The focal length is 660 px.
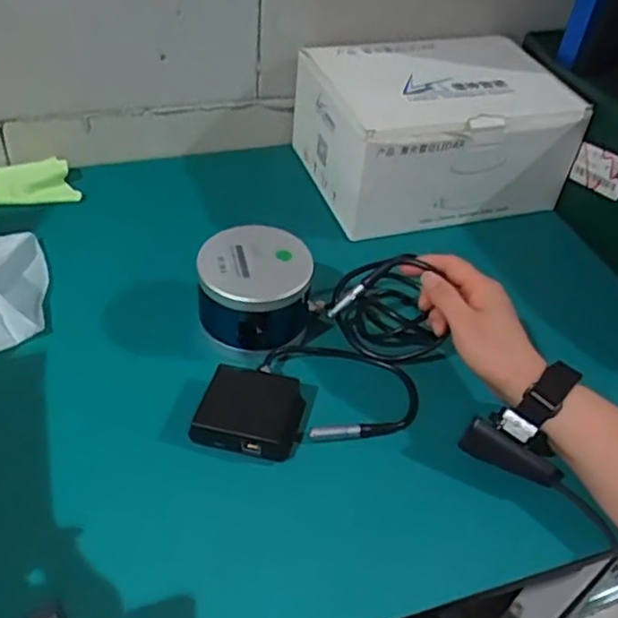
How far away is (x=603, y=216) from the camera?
0.735m

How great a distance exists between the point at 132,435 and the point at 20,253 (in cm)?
24.6

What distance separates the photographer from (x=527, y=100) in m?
0.704

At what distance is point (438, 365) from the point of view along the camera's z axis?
60.8 cm

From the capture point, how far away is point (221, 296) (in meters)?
0.548

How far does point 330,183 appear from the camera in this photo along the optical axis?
748 mm

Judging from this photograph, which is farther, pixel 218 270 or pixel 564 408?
pixel 218 270

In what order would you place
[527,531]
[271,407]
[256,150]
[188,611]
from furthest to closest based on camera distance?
[256,150] → [271,407] → [527,531] → [188,611]

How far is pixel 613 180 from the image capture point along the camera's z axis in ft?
2.310

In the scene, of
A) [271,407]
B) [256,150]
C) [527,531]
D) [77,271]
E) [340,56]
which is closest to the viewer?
[527,531]

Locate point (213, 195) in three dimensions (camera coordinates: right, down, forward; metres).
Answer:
(-0.112, -0.133, 0.779)

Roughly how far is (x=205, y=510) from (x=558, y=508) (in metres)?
0.266

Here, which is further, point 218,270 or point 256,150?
point 256,150

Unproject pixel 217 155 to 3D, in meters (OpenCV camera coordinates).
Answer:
(-0.118, -0.197, 0.856)

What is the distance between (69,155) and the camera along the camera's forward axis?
0.809 meters

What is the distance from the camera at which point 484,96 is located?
70.1cm

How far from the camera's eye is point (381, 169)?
679 millimetres

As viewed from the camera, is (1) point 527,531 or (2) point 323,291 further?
(2) point 323,291

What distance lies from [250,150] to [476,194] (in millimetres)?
302

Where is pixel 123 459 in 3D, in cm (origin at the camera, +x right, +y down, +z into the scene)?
(-14.5, 11.8, 51.3)

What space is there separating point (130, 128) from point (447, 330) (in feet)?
1.568

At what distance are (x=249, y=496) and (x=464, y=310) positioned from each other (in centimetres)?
22.3

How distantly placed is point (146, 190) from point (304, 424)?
384 mm
